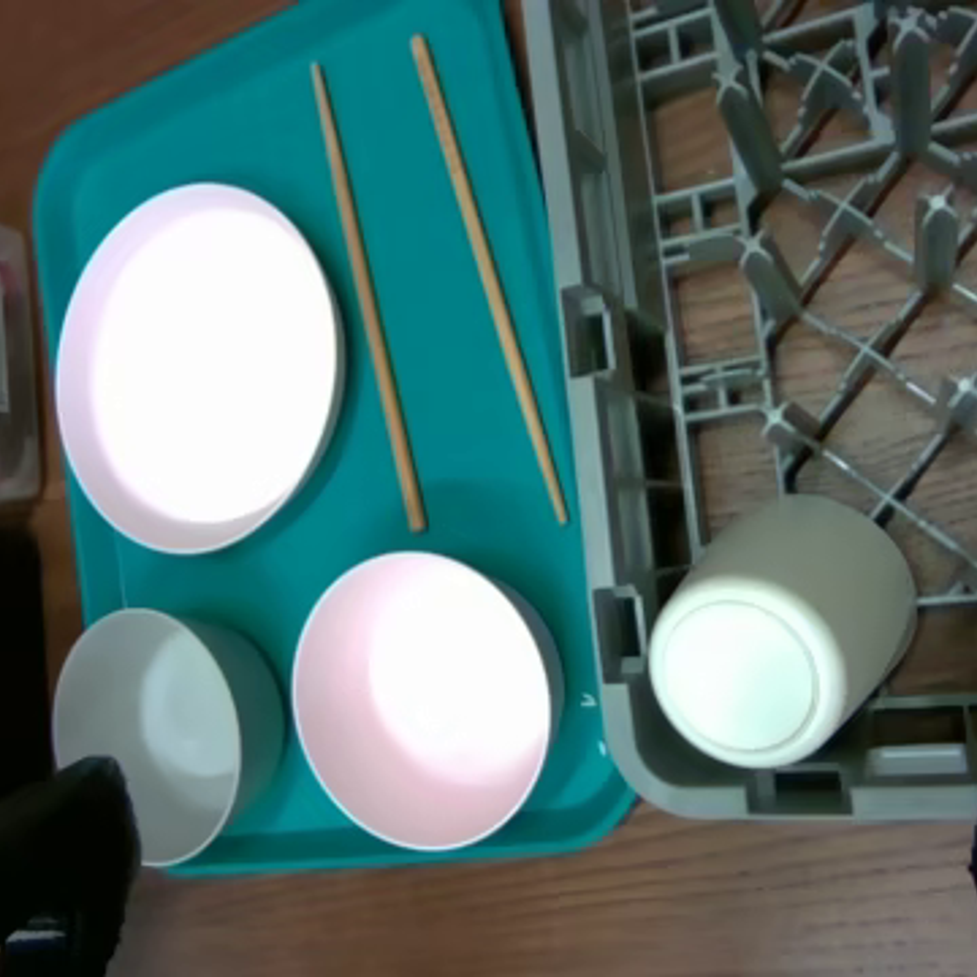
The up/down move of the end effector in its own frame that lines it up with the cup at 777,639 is 2.5in down.
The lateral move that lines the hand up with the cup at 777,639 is 2.3in to the right.
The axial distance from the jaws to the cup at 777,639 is 4.9in.
